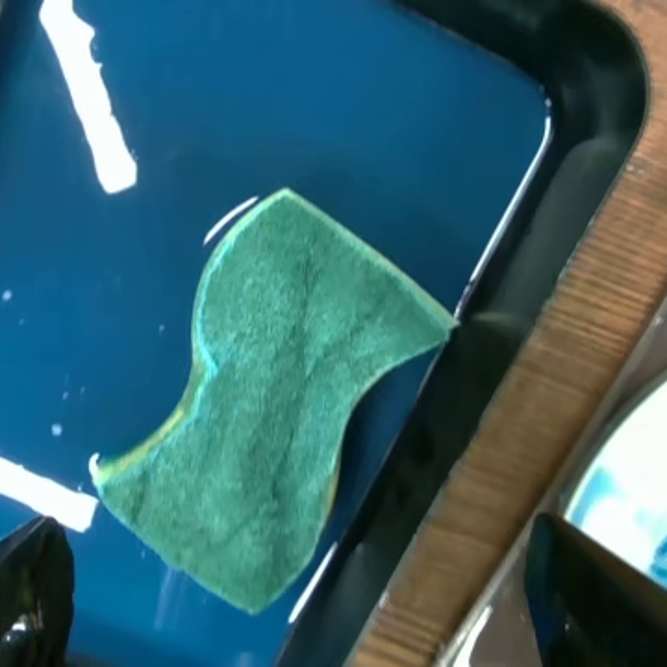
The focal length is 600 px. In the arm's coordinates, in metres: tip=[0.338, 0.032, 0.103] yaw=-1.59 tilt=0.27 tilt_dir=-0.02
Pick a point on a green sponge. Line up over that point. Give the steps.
Green sponge: at (271, 397)
Spot straight below the gripper: (297, 399)
Error right in the image ≈ -0.008 m
Error up in the image ≈ 0.001 m
Image right, in the arm's axes = (cos(yaw), sin(yaw)) = (cos(-1.59), sin(-1.59)) = (-0.019, -1.000)
Image up, in the arm's axes = (-sin(yaw), cos(yaw)) = (1.000, -0.019)
Move = error right × image right + error up × image up = -0.008 × (-0.019, -1.000) + 0.001 × (1.000, -0.019) = (0.001, 0.008) m
New position = tip + move = (0.338, 0.032) + (0.001, 0.008) = (0.339, 0.040) m
Distance to move = √(0.001² + 0.008²) = 0.008 m
Already lined up (within 0.02 m)? 0.008 < 0.02, so yes
